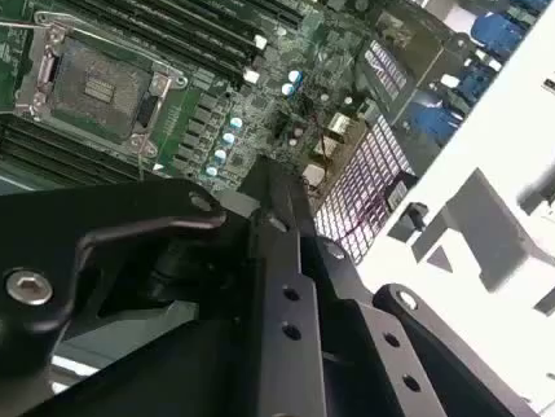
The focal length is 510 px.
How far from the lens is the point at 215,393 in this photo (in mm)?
74

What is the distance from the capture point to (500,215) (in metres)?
0.304

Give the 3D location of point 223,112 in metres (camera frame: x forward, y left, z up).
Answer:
(0.351, 0.038, 0.066)

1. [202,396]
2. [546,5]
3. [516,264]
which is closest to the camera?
[202,396]

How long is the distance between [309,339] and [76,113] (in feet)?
1.015

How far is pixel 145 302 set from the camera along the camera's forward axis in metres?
0.106

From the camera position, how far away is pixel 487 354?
19.79 inches

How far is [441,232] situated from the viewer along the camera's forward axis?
1.238ft

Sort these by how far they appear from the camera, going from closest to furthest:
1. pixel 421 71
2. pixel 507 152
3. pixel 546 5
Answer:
pixel 546 5 → pixel 421 71 → pixel 507 152

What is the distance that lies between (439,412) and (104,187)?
0.071 metres

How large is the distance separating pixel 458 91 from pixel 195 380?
0.630 feet

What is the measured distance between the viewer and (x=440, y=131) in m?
0.224

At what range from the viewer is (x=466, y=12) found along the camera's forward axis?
0.330 m

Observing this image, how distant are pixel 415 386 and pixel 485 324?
0.436m

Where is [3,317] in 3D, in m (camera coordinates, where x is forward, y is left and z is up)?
(0.062, 0.035, -0.014)

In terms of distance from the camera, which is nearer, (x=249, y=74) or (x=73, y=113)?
(x=249, y=74)

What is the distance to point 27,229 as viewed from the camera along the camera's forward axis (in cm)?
7.8

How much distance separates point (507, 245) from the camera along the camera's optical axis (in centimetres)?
28.1

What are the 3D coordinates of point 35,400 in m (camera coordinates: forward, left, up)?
(0.065, 0.032, -0.026)

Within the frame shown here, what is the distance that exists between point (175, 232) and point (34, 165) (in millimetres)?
310

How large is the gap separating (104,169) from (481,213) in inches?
10.12

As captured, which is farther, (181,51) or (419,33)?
(181,51)

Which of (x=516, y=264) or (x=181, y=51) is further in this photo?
(x=181, y=51)
